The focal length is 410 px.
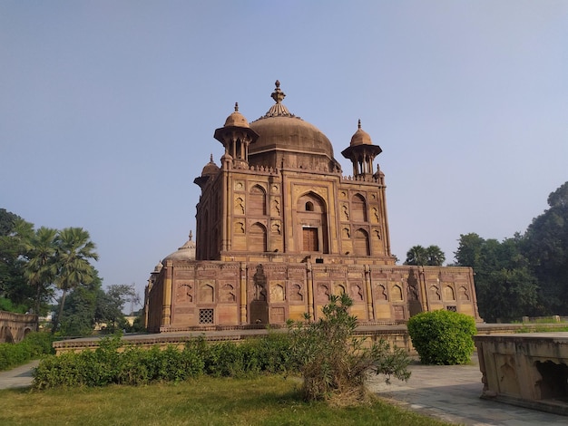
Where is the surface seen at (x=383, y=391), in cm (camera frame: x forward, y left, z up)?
(884, -212, -380)

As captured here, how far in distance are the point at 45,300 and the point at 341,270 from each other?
32954 millimetres

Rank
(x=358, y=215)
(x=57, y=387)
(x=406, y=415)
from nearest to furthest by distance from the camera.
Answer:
(x=406, y=415), (x=57, y=387), (x=358, y=215)

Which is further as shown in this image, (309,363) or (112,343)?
(112,343)

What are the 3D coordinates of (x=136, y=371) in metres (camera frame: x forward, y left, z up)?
(10.27, 3.65, -3.92)

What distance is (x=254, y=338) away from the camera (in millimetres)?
13078

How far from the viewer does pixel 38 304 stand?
1401 inches

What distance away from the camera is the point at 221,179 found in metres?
27.1

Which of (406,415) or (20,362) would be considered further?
(20,362)

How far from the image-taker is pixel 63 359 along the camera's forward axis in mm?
10125

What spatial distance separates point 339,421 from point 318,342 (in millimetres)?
1384

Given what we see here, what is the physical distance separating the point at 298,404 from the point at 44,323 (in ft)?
251

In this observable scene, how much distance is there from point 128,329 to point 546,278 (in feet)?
174

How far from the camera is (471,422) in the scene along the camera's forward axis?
19.7 ft

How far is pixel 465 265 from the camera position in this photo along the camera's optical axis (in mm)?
47906

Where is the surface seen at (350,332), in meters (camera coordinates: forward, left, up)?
(7.49, -1.21, -2.16)

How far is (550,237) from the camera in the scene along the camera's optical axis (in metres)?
45.3

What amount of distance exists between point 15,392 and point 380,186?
2578cm

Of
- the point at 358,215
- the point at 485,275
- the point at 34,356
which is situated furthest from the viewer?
the point at 485,275

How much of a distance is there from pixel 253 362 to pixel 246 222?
15.7 metres

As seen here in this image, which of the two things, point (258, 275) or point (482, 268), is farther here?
point (482, 268)

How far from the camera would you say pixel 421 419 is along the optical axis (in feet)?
20.3

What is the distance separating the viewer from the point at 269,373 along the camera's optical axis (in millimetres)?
11195
